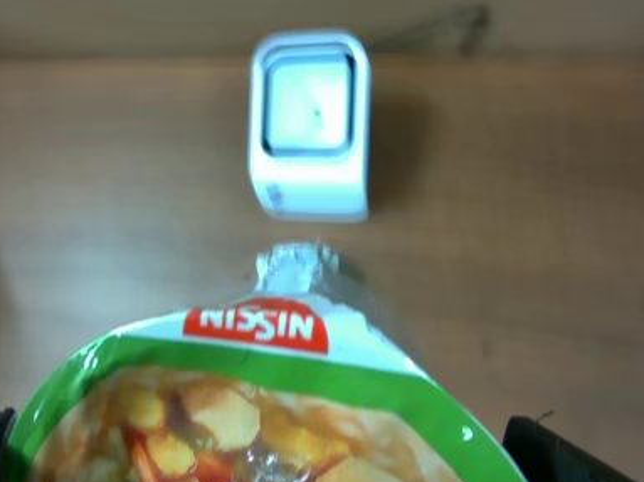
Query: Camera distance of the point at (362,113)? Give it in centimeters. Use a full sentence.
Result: The distance between the lens and the point at (362,113) is 40.4 centimeters.
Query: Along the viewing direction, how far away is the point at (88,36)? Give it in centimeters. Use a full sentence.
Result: The distance between the lens and the point at (88,36) is 53.2 centimeters.
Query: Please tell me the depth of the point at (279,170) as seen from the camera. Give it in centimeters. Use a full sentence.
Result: In camera coordinates, the point at (279,170) has a depth of 41.3 centimeters.
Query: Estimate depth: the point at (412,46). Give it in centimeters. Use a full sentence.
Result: The distance from the camera to the point at (412,46) is 48.6 centimeters.
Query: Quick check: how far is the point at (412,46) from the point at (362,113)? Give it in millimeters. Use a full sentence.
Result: Taking depth into account, the point at (412,46) and the point at (362,113) are 123 millimeters apart.
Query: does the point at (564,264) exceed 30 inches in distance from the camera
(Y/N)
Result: N
